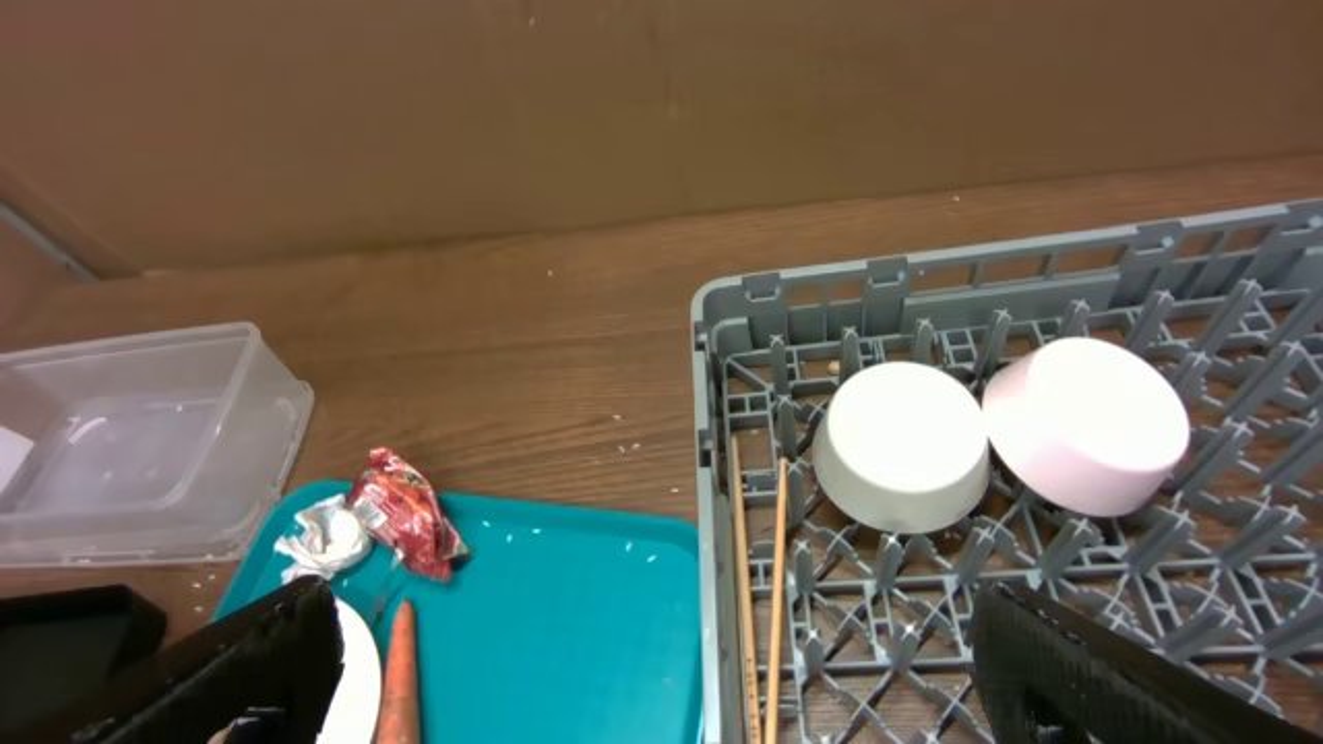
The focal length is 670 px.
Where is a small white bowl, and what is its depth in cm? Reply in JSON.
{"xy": [902, 441], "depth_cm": 42.6}
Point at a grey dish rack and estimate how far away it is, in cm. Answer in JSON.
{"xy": [1195, 288], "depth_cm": 51.5}
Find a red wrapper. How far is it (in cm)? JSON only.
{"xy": [393, 497], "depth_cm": 55.8}
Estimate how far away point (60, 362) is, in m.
0.663
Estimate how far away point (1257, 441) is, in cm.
46.5
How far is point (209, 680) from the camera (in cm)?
6.8
